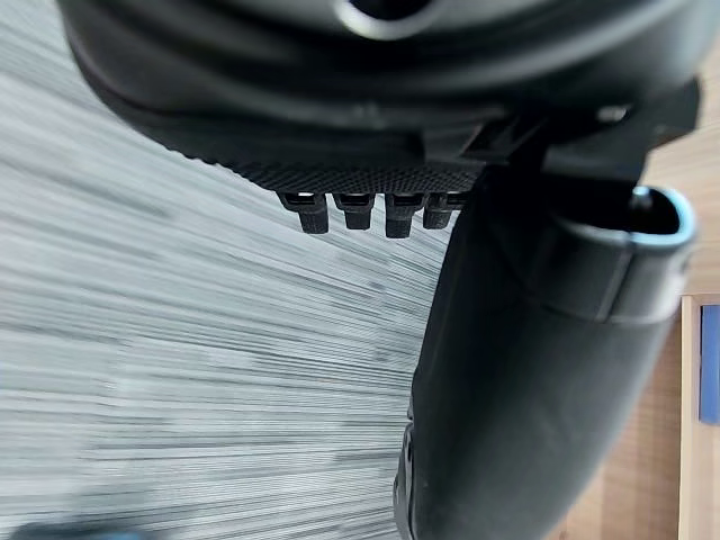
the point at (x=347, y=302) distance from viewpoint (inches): 30.1
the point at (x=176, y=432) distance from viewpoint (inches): 21.1
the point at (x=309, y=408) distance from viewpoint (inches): 27.3
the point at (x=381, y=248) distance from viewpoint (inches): 33.2
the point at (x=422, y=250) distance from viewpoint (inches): 37.0
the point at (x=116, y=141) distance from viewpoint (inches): 19.8
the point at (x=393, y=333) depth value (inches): 33.7
